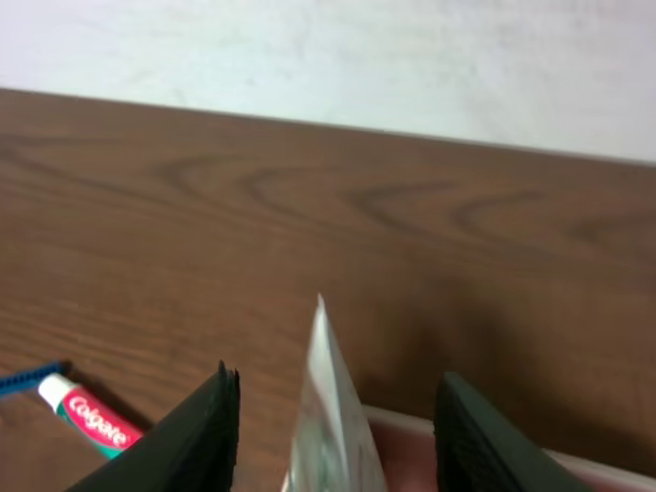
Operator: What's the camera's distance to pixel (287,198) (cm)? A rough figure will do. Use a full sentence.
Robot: In this image, the depth of pixel (287,198) is roughly 42 centimeters.
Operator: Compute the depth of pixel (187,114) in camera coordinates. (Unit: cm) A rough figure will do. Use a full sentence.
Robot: In camera coordinates, pixel (187,114) has a depth of 50 centimeters.
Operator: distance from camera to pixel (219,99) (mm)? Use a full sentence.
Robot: Pixel (219,99) lies at roughly 488 millimeters from the camera.
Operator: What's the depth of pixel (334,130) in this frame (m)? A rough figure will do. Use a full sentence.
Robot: Relative to the camera, pixel (334,130) sits at a depth of 0.48 meters.
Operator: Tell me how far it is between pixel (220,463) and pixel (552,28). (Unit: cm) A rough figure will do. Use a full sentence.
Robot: The segment joining pixel (220,463) and pixel (552,28) has a length of 40 centimeters.
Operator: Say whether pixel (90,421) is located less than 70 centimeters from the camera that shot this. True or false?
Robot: true
